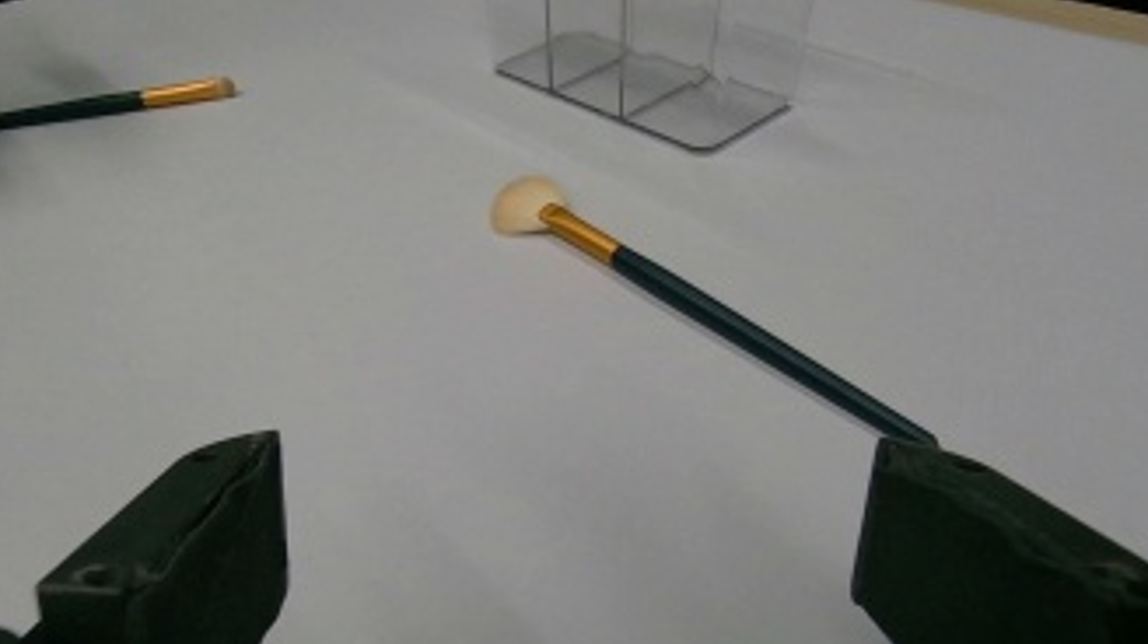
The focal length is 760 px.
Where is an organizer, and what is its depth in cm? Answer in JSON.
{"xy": [680, 64], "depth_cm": 27.1}
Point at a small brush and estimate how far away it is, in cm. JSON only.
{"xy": [530, 208], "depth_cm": 25.9}
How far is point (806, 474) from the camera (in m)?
0.180
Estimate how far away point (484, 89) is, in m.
0.345
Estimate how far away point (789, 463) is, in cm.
18.3
